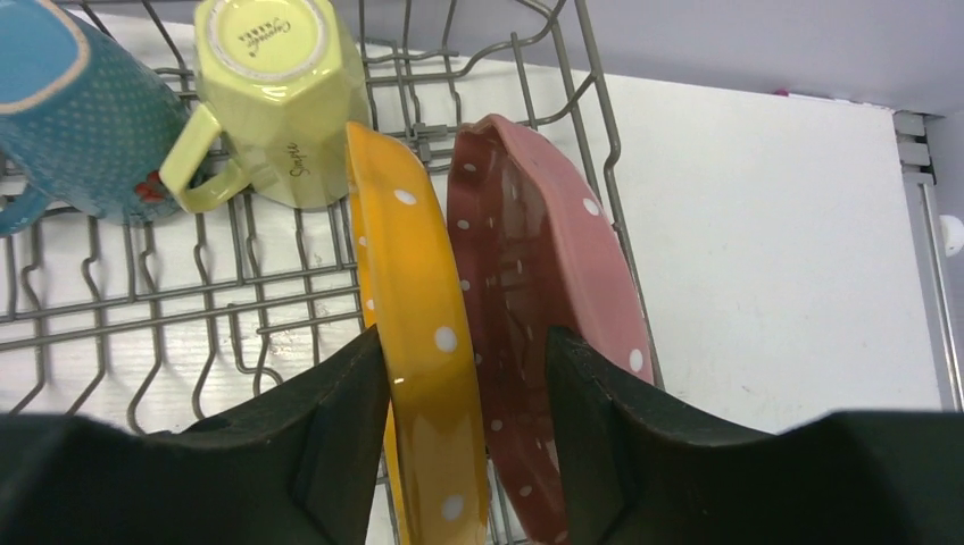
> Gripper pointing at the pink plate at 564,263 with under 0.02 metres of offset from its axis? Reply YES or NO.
NO
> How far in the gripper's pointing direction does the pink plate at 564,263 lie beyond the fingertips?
0.4 inches
